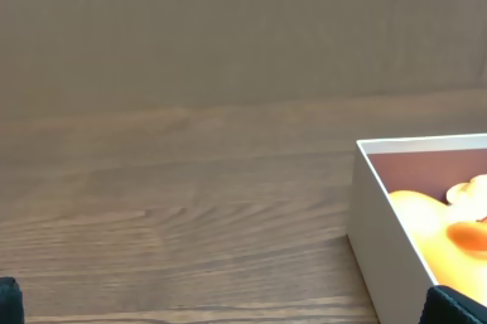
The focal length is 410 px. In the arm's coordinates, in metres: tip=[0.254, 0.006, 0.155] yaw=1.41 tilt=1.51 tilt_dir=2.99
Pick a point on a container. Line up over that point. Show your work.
Container: pixel (374, 228)
Spot straight below the gripper: below the picture
Error right in the picture ~ 0.096 m
Error up in the picture ~ 0.155 m
Picture right, in the arm's axes = (cos(yaw), sin(yaw)) = (cos(1.41), sin(1.41)) = (0.160, 0.987)
Picture up, in the arm's axes = (-sin(yaw), cos(yaw)) = (-0.987, 0.160)
Move = error right * picture right + error up * picture up = 0.096 * (0.160, 0.987) + 0.155 * (-0.987, 0.160) = (-0.138, 0.120) m
New position = tip + move = (0.254, 0.006) + (-0.138, 0.120) = (0.116, 0.126) m
Distance to move = sqrt((-0.138)**2 + 0.120**2) = 0.183 m
Lined up already (within 0.02 m)? 0.183 >= 0.02, so no
